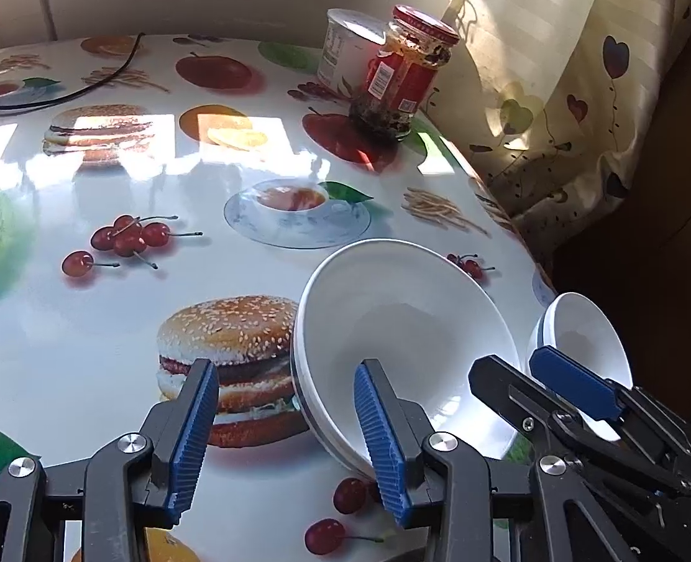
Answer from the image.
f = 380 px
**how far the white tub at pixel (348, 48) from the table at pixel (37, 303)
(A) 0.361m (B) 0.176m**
A

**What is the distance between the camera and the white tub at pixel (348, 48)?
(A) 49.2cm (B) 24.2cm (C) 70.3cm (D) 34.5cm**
D

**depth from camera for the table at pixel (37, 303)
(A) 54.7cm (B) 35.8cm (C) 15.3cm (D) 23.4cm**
C

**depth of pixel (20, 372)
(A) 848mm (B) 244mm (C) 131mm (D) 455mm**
C

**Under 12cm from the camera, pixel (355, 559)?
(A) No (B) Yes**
A

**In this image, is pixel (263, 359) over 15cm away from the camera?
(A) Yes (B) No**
A

